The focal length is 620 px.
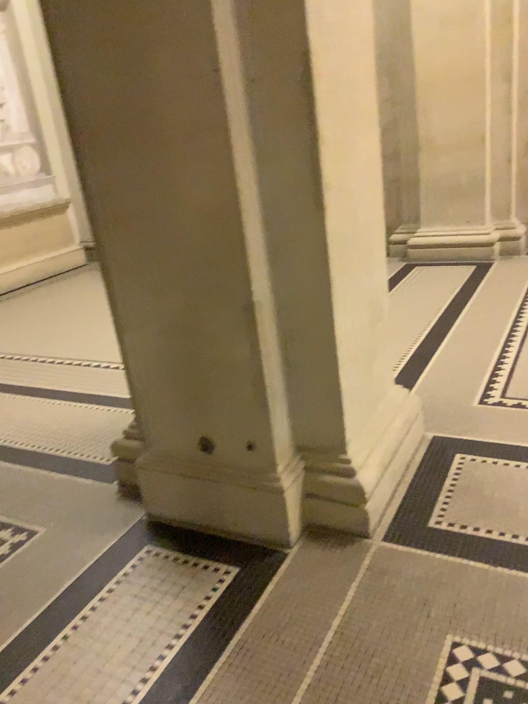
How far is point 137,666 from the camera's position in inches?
66.5

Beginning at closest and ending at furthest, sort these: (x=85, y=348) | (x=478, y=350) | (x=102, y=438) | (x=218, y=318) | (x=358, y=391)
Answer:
(x=218, y=318), (x=358, y=391), (x=102, y=438), (x=478, y=350), (x=85, y=348)

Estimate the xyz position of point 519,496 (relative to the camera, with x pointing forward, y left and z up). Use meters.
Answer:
(2.14, -0.89, -0.50)

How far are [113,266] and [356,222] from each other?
82 centimetres

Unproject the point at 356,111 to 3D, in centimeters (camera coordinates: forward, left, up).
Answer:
(203, -30, 79)

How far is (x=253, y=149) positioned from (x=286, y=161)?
10 cm

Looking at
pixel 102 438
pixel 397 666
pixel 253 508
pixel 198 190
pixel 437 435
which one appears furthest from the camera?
pixel 102 438

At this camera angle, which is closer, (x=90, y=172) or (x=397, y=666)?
(x=397, y=666)

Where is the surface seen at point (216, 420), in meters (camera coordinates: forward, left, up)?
(2.03, 0.16, -0.23)

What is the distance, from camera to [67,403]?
11.3ft

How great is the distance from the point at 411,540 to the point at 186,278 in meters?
1.11

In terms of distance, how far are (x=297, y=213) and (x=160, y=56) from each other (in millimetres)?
560

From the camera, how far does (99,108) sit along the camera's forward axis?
5.83ft

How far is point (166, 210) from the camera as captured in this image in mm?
1811

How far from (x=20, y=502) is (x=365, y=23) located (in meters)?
2.24

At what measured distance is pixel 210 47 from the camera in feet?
5.24

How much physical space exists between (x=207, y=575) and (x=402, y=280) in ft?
11.4

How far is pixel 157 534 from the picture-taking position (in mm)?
2231

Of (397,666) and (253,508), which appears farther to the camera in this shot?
(253,508)

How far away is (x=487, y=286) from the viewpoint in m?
4.42

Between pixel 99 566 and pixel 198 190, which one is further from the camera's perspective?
pixel 99 566

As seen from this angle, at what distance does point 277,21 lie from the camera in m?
1.64

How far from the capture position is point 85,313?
4994 millimetres
